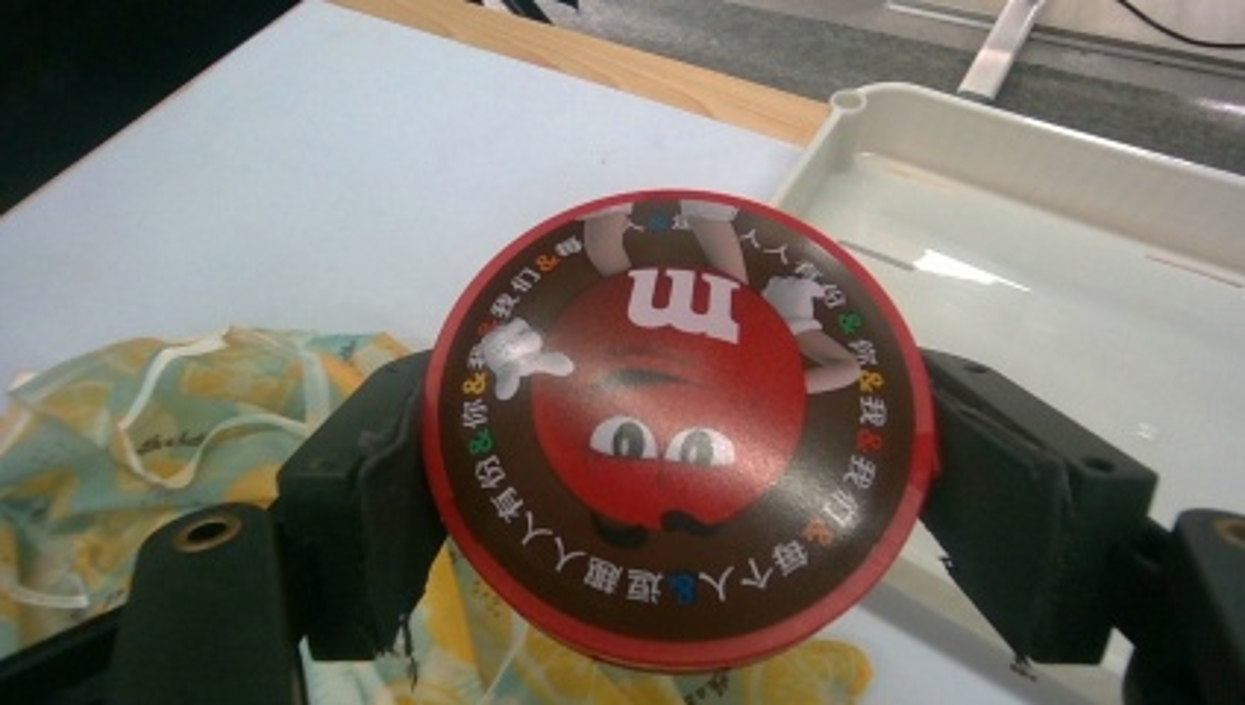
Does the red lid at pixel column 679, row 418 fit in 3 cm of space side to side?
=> No.
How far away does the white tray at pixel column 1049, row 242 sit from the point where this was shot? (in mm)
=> It's roughly 281 mm from the lens.
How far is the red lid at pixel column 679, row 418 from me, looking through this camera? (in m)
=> I'd say 0.081 m.
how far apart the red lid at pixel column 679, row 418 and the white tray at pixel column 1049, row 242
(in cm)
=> 27.6 cm or so.
